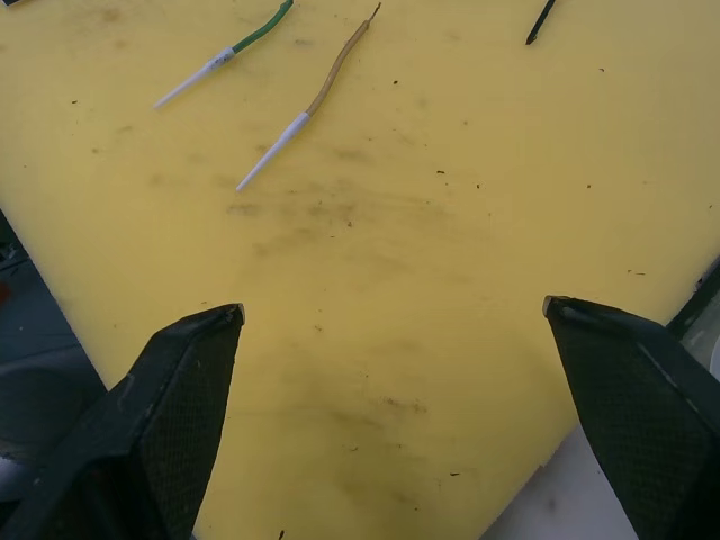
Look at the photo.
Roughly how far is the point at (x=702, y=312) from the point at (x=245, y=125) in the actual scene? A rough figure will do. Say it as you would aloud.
Nineteen centimetres
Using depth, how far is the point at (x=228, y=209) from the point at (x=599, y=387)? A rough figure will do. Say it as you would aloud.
Fourteen centimetres
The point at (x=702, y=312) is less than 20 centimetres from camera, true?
Yes
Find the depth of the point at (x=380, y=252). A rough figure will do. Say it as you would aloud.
Sixteen centimetres
